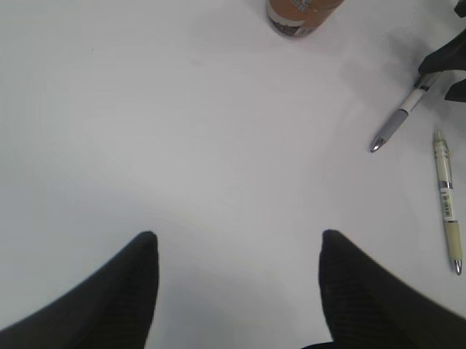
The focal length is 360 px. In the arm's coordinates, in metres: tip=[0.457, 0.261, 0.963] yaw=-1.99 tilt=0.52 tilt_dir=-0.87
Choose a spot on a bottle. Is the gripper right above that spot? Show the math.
Bottle: pixel (295, 18)
Spot straight below the gripper: (183, 220)
Gap right in the picture ≈ 0.089 m
Gap up in the picture ≈ 0.172 m
Picture right, in the arm's axes = (cos(yaw), sin(yaw)) = (cos(-1.99), sin(-1.99)) = (-0.407, -0.913)
Picture up, in the arm's axes = (-sin(yaw), cos(yaw)) = (0.913, -0.407)
Move = gap right × picture right + gap up × picture up = 0.089 × (-0.407, -0.913) + 0.172 × (0.913, -0.407) = (0.121, -0.151) m
New position = tip + move = (0.457, 0.261) + (0.121, -0.151) = (0.578, 0.110) m
Distance to move = √(0.121² + (-0.151)²) = 0.193 m
Lined up (within 0.02 m)? 0.193 ≥ 0.02, so no
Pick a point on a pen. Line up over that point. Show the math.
Pen: pixel (440, 148)
Spot straight below the gripper: (183, 220)
Gap right in the picture ≈ 0.254 m
Gap up in the picture ≈ 0.069 m
Picture right, in the arm's axes = (cos(yaw), sin(yaw)) = (cos(-1.99), sin(-1.99)) = (-0.407, -0.913)
Picture up, in the arm's axes = (-sin(yaw), cos(yaw)) = (0.913, -0.407)
Move = gap right × picture right + gap up × picture up = 0.254 × (-0.407, -0.913) + 0.069 × (0.913, -0.407) = (-0.040, -0.260) m
New position = tip + move = (0.457, 0.261) + (-0.040, -0.260) = (0.417, 0.001) m
Distance to move = √((-0.040)² + (-0.260)²) = 0.263 m
Lined up before the move (within 0.02 m)? 0.263 ≥ 0.02, so no
